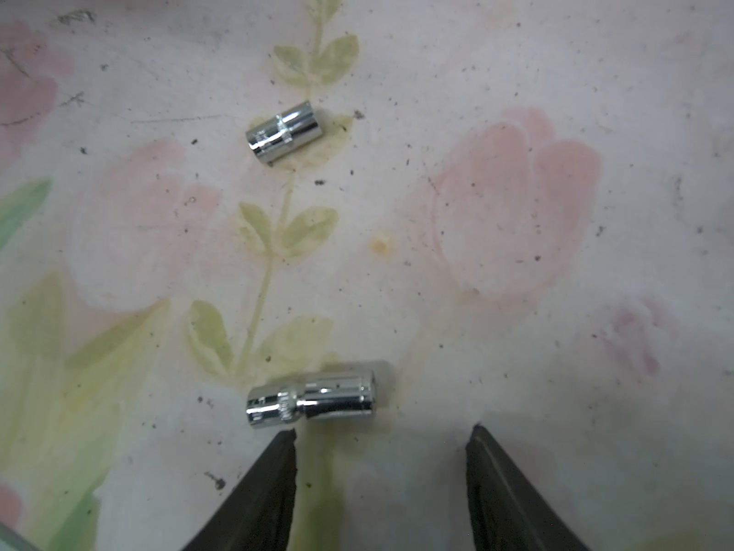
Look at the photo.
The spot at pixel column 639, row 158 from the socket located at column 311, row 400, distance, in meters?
0.14
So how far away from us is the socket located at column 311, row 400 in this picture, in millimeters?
102
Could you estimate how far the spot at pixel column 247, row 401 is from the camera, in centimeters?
11
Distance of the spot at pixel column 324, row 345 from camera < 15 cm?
yes
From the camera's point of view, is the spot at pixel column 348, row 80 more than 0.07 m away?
yes
